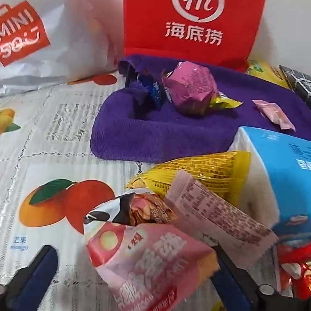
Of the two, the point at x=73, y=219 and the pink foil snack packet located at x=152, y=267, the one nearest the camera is the pink foil snack packet located at x=152, y=267.
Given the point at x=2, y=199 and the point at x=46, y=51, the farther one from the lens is the point at x=46, y=51.
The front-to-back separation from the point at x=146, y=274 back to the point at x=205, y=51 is 24.1 centimeters.
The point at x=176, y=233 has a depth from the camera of 8.6 centimeters.
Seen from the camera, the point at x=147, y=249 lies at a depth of 8.0 centimeters.
